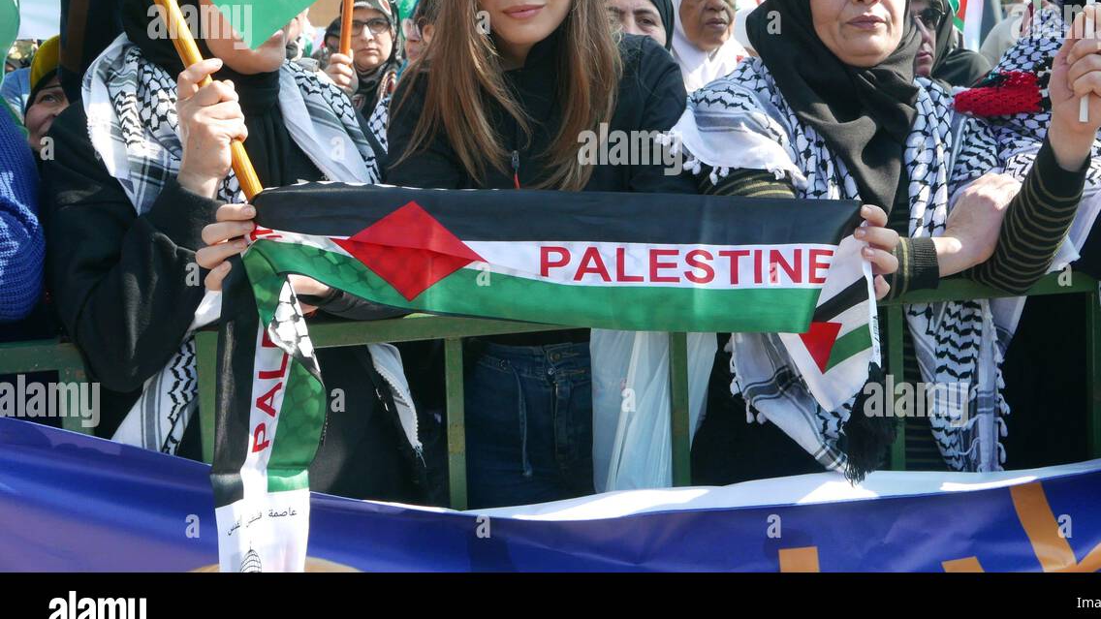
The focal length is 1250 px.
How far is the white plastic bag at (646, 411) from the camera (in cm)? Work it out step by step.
Opposite edges: (653, 332), (653, 488)
Real size ≈ 35.7 cm
Size in the image = 488 - 332 = 156 px
Depth = focal length · real size / size in the image = 1250 · 35.7 / 156 = 286.1 cm
